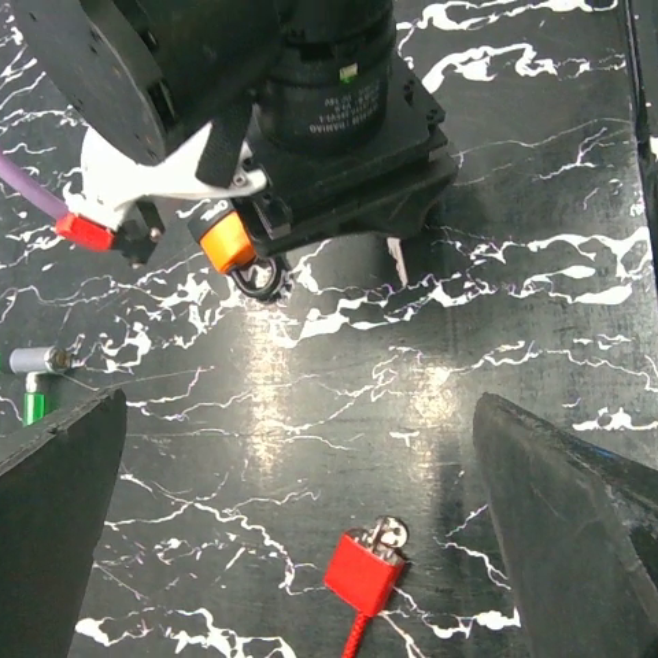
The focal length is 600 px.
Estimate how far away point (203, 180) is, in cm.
22.8
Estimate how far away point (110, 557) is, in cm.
39.0
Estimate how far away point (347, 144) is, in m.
0.242
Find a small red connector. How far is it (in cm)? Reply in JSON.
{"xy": [366, 562], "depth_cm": 30.4}
